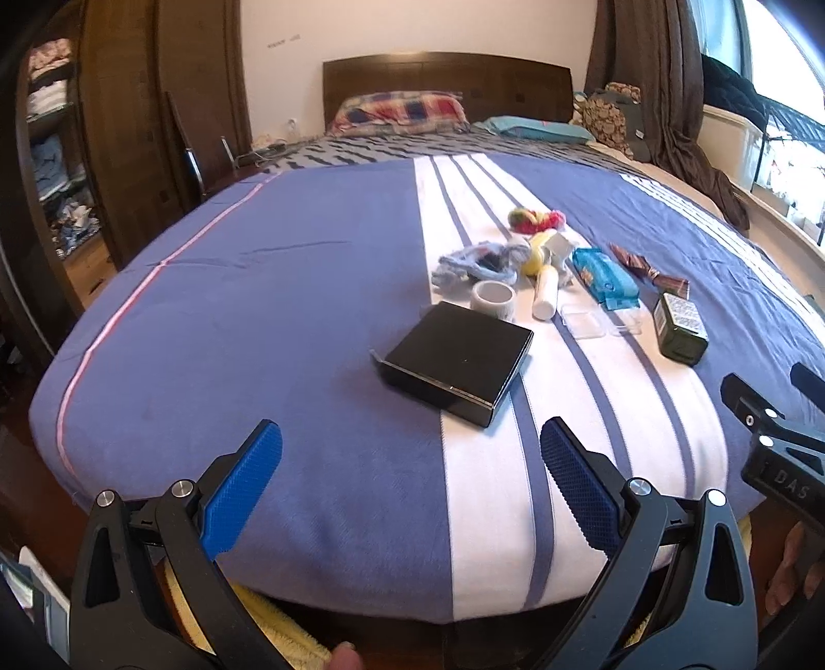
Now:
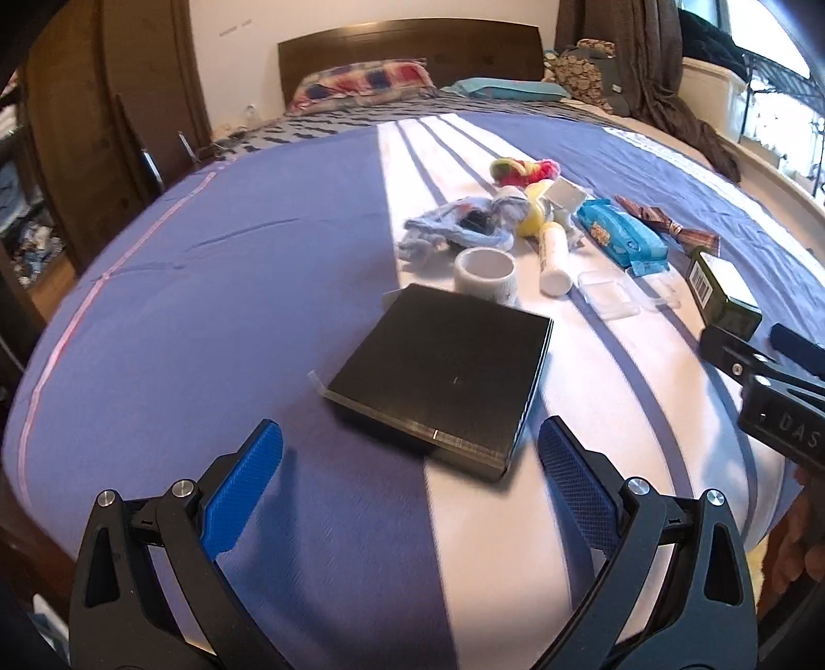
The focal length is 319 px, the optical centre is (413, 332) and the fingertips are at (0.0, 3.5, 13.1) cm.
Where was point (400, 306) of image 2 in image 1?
[432, 315]
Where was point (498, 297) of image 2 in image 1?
[499, 315]
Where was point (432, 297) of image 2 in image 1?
[455, 311]
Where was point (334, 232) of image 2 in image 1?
[380, 257]
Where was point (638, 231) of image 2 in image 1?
[616, 275]
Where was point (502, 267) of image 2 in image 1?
[505, 295]
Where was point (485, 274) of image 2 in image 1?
[492, 299]
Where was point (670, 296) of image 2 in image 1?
[634, 325]
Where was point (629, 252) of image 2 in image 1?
[605, 291]
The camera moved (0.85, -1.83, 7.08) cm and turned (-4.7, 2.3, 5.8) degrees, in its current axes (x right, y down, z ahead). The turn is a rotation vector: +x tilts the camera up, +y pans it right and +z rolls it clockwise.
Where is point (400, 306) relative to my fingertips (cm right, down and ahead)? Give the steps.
Same point in image 1: (432, 315)
Lens distortion: too large to triangulate
Depth by eye ≈ 14.1 cm
Right of the camera = (x - centre x) × depth / focal length = (400 - 413) × 14.1 / 319 = -0.6 cm
Down from the camera = (y - centre y) × depth / focal length = (306 - 332) × 14.1 / 319 = -1.1 cm
From the fingertips = (right, down, depth) - fingertips = (-0.6, -1.1, 14.1) - (0.0, 3.5, 13.1) = (-0.6, -4.6, 1.0) cm
Between the fingers? no
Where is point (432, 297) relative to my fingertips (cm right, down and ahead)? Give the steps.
Same point in image 1: (455, 311)
Lens distortion: small
With the camera's turn undone = (455, 311) rotated by (4.7, -2.3, -5.8) degrees = (439, 281)
Disparity in y = 281 - 297 = -16 px
Pixels from centre = 281 - 332 = -51 px
Depth = (focal length × move down - pixels from centre × move ahead) / disparity = (319 × (-1.83) - (-51) × 7.08) / (-16) = (-583.77 - (-361.08)) / (-16) = -222.69 / (-16) = 13.9 cm
Right of the camera = (x - centre x) × depth / focal length = (432 - 413) × 13.9 / 319 = 0.8 cm
Down from the camera = (y - centre y) × depth / focal length = (297 - 332) × 13.9 / 319 = -1.5 cm
From the fingertips = (right, down, depth) - fingertips = (0.8, -1.5, 13.9) - (0.0, 3.5, 13.1) = (0.8, -5.0, 0.8) cm
Between the fingers? no
